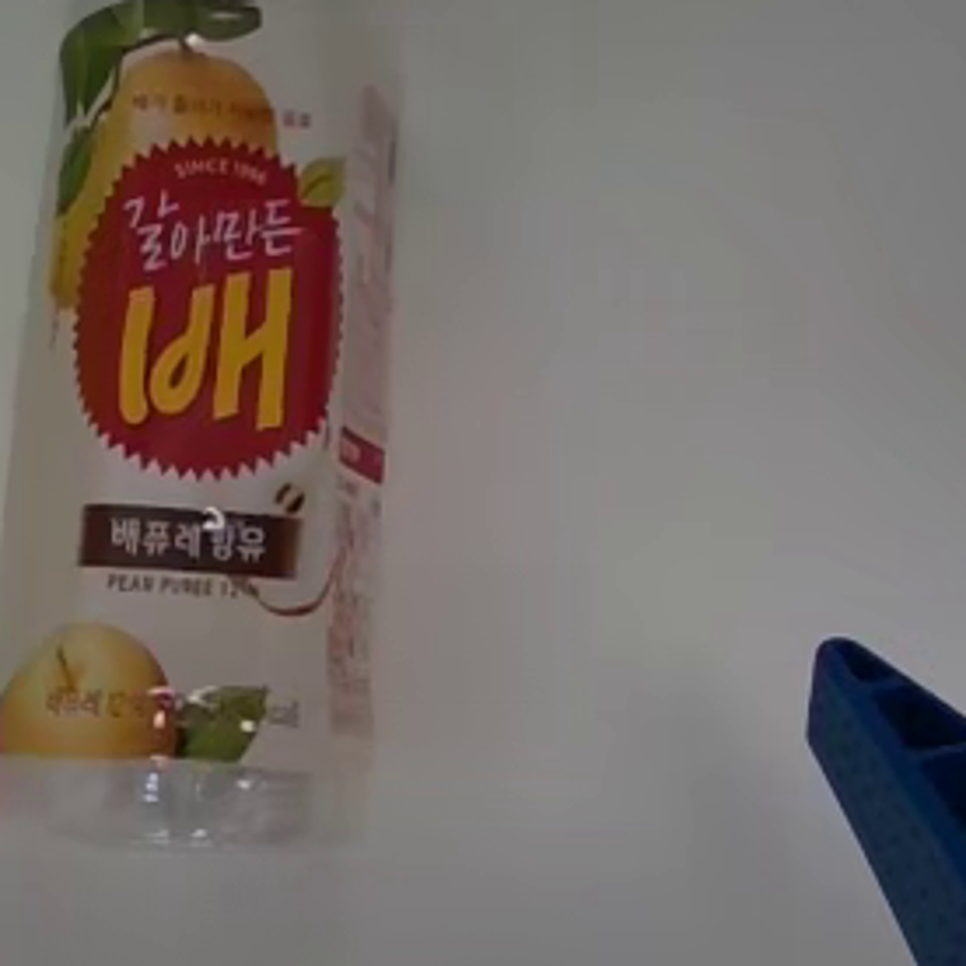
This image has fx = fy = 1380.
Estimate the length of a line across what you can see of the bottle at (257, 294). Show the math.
Actual size ≈ 6.5 cm
Edges: (35, 277), (387, 304)
Apparent size = √((387 - 35)² + (304 - 277)²) = 353 px
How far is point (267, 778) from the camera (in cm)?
21.1
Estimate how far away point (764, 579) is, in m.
0.236
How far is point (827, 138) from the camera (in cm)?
25.1
